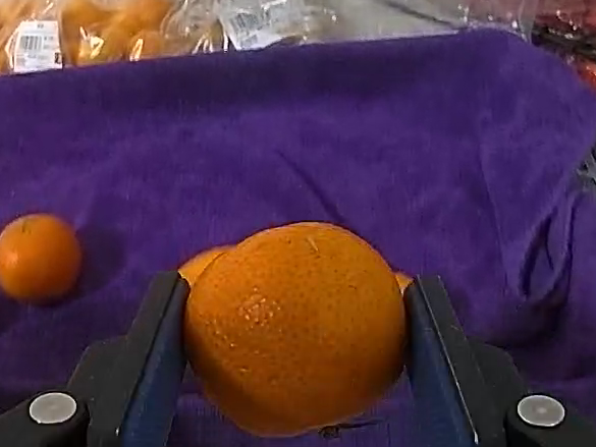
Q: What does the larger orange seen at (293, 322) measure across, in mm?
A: roughly 39 millimetres
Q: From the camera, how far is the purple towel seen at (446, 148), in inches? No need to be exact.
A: roughly 12 inches
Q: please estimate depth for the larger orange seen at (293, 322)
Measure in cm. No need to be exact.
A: roughly 10 centimetres
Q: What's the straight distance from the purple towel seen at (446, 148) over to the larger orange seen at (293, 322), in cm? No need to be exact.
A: roughly 21 centimetres
